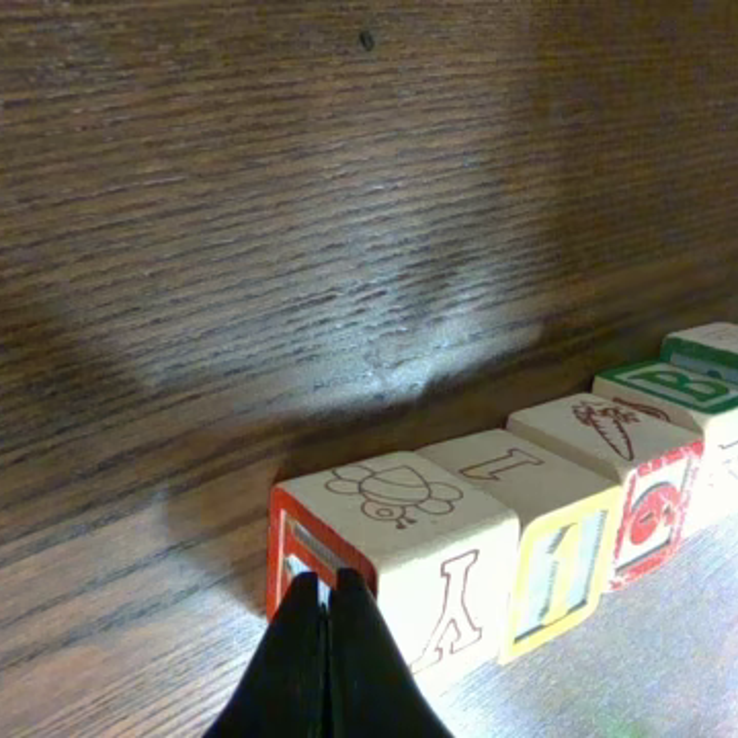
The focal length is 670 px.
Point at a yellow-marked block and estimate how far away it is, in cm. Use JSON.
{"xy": [566, 501], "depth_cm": 11.7}
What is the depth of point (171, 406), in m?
0.10
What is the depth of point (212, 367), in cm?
10.3
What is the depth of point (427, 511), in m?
0.11
